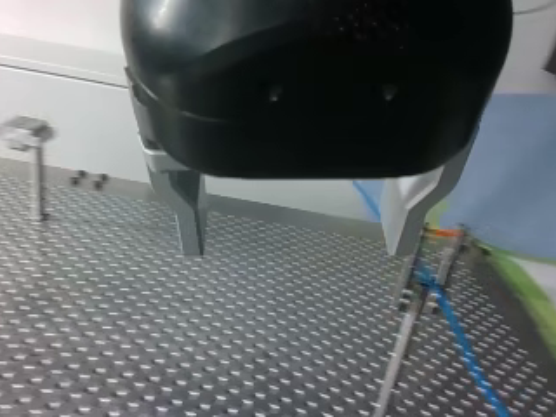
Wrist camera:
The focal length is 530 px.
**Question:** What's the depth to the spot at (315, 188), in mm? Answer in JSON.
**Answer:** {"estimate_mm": 1176}

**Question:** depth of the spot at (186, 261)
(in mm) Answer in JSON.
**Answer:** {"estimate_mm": 556}

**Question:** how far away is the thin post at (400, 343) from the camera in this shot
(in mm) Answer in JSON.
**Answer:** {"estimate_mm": 360}

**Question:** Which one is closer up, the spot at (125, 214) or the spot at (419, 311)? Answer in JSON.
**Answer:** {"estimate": "spot at (419, 311)"}

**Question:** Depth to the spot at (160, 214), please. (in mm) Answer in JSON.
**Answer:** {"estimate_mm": 648}

